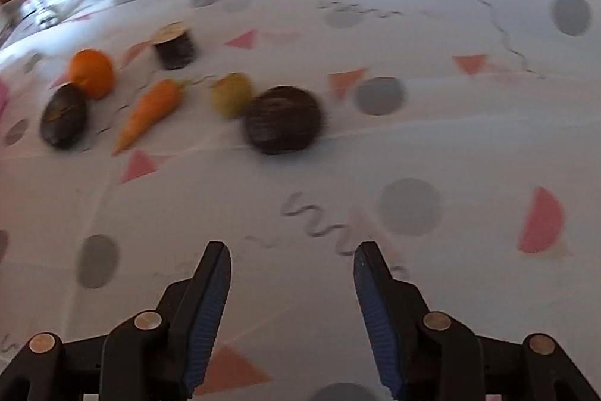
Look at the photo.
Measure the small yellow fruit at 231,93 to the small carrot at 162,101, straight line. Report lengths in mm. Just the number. 51
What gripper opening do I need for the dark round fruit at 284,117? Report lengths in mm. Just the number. 41
